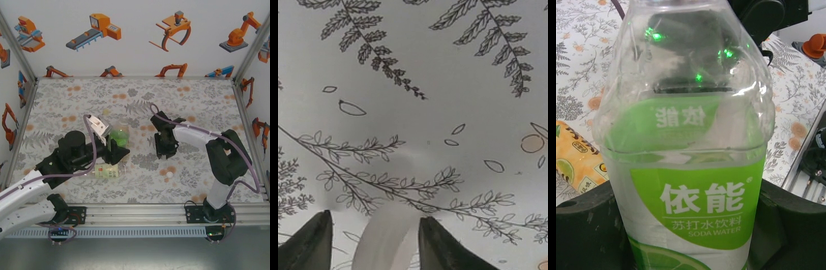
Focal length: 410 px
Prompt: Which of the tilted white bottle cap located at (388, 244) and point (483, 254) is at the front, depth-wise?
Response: The tilted white bottle cap located at (388, 244)

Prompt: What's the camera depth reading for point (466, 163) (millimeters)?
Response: 139mm

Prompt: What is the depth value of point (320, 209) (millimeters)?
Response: 151mm

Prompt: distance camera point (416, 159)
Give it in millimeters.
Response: 138mm

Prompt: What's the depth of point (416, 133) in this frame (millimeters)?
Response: 132mm

